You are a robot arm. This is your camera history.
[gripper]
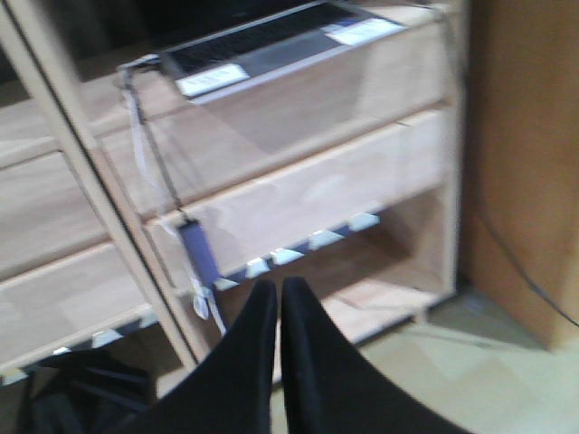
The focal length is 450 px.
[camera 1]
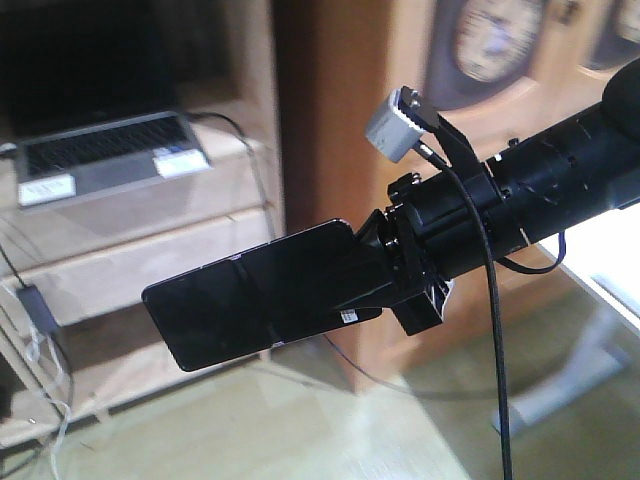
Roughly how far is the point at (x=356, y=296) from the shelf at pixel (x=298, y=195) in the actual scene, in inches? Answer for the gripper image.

Going straight from the point at (x=356, y=296) to the shelf at pixel (x=298, y=195) covers 18.7 inches.

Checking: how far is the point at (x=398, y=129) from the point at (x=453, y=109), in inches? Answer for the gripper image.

Going straight from the point at (x=398, y=129) to the point at (x=453, y=109) covers 4.4 inches.

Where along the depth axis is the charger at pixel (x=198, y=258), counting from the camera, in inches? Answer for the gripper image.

The range from the camera to the charger at pixel (x=198, y=258) is 27.8 inches.

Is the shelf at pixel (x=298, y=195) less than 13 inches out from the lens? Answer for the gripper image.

nope

